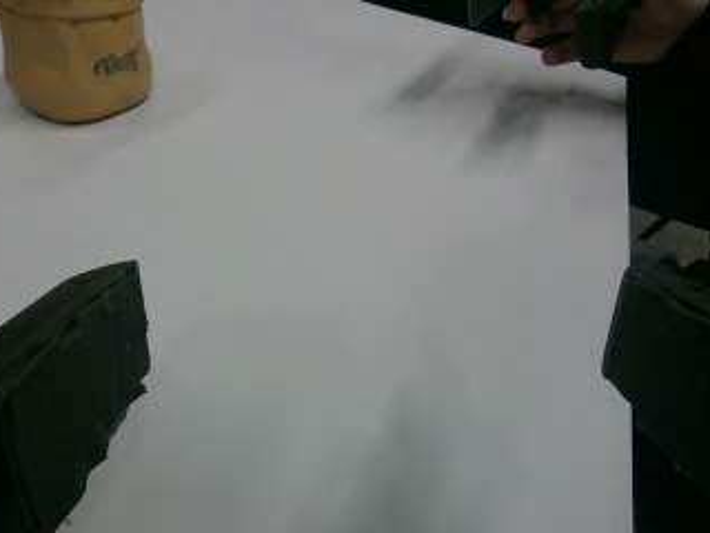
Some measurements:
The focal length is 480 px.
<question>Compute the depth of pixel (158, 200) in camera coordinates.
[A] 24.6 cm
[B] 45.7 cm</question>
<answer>A</answer>
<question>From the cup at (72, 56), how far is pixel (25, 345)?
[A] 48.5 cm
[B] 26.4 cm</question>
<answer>B</answer>
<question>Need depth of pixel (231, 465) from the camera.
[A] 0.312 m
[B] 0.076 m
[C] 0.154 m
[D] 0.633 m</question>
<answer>C</answer>
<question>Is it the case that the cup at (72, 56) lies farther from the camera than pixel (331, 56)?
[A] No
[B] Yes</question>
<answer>A</answer>
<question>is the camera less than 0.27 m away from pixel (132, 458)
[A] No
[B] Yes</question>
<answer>B</answer>
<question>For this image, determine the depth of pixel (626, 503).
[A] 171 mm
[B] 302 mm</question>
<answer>A</answer>
